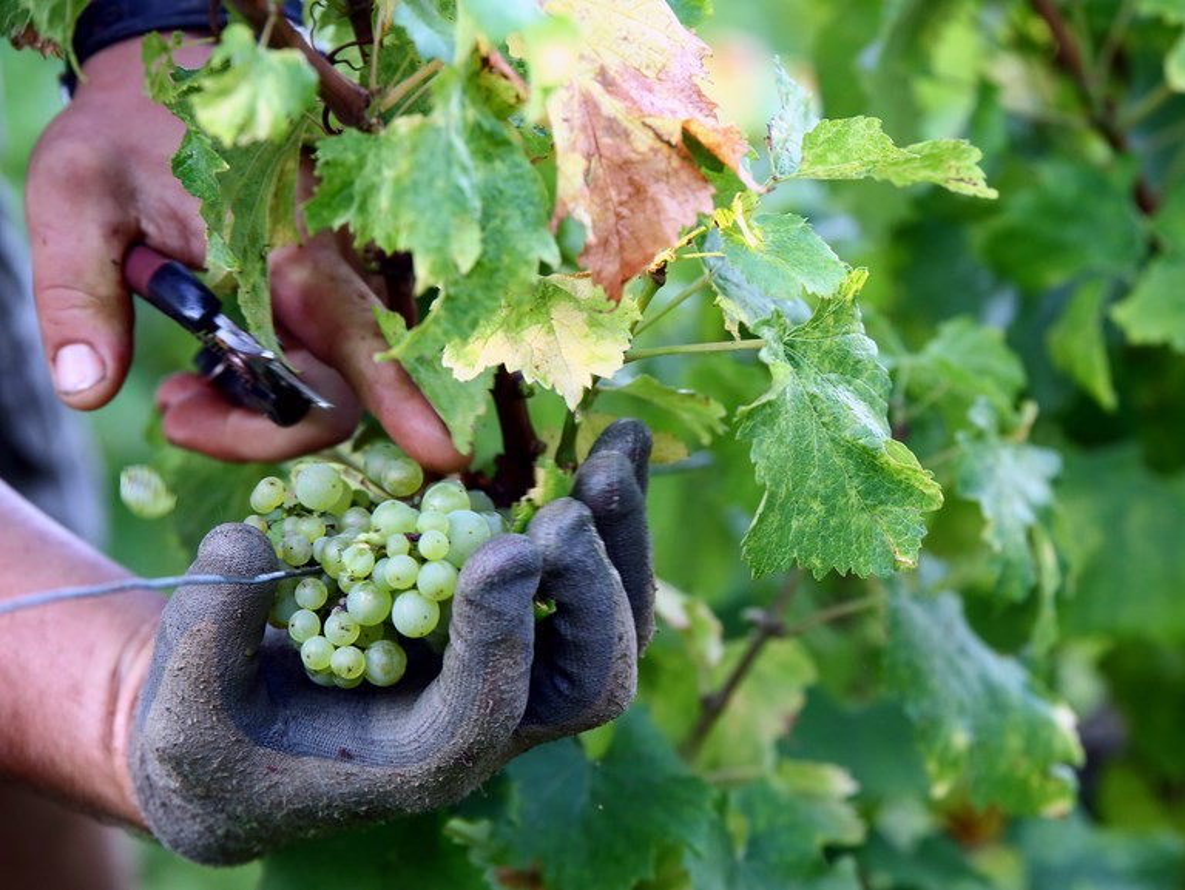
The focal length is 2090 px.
[request] More than 32 inches between the camera and the point at (233, 569)?
[reply] No
[request] If I'm looking through this camera, how far away is the work glove at (422, 727) in inches? Number only.
[reply] 23.9
[request] camera to the grape leaf at (830, 452) distance pls
Answer in inches. Number only.
[reply] 23.5
[request] how far is the bunch of grapes at (367, 557) from the pruning shears at (221, 340) in real life
Answer in inches. Number only.
[reply] 3.9
[request] From the camera's point of view, is the point at (204, 671) more than 10 inches away?
[reply] Yes
[request] What is the depth value of the bunch of grapes in inches? Number only.
[reply] 23.7
